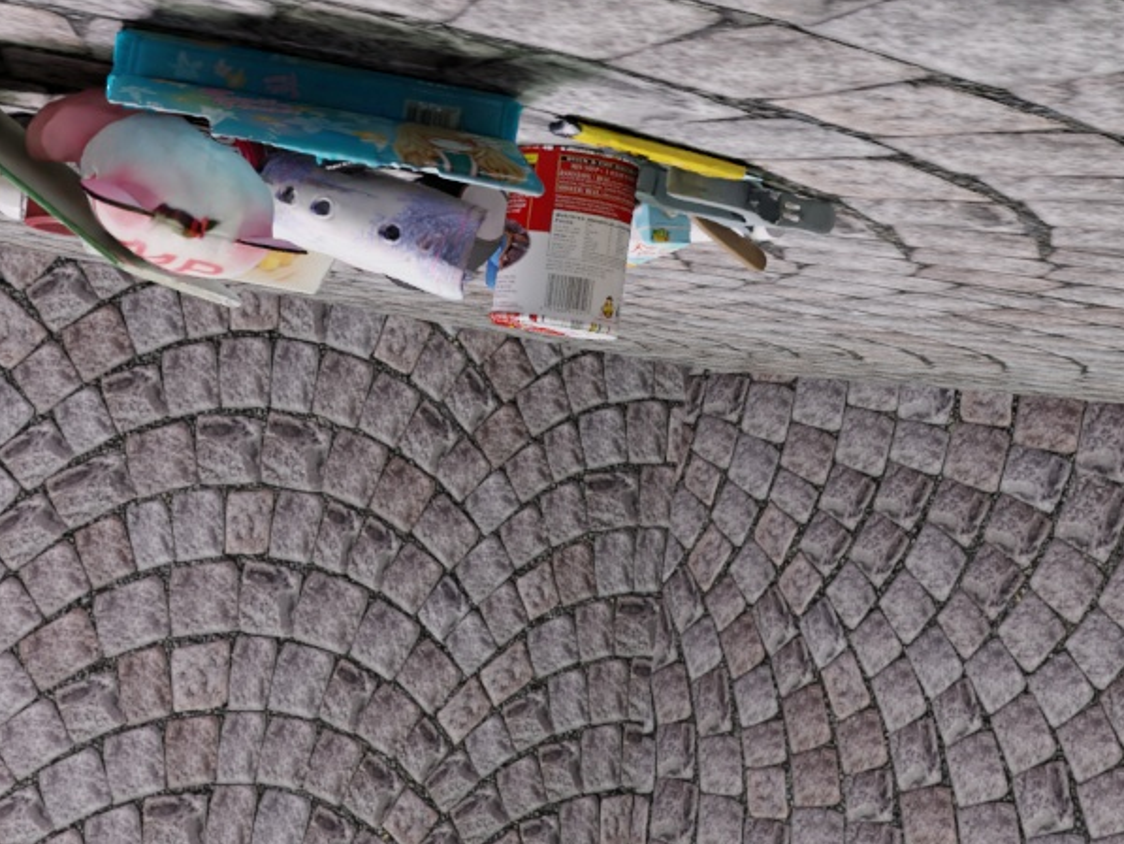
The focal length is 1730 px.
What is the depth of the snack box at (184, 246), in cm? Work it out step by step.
Edges: (82, 182), (322, 282)
True size across the line of sight ≈ 19.6 cm
Apparent size = sqrt((322 - 82)^2 + (282 - 182)^2) = 260 px
Distance = focal length * true size / apparent size = 1730 * 19.6 / 260 = 130.4 cm
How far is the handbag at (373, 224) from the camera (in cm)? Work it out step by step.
Edges: (259, 174), (490, 253)
True size across the line of sight ≈ 16.9 cm
Apparent size = sqrt((490 - 259)^2 + (253 - 174)^2) = 244 px
Distance = focal length * true size / apparent size = 1730 * 16.9 / 244 = 119.8 cm
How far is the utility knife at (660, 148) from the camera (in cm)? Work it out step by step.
Edges: (550, 122), (749, 175)
True size across the line of sight ≈ 12.5 cm
Apparent size = sqrt((749 - 550)^2 + (175 - 122)^2) = 206 px
Distance = focal length * true size / apparent size = 1730 * 12.5 / 206 = 105.0 cm
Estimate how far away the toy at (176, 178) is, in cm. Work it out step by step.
Edges: (36, 113), (320, 283)
True size across the line of sight ≈ 20.1 cm
Apparent size = sqrt((320 - 36)^2 + (283 - 113)^2) = 331 px
Distance = focal length * true size / apparent size = 1730 * 20.1 / 331 = 105.1 cm
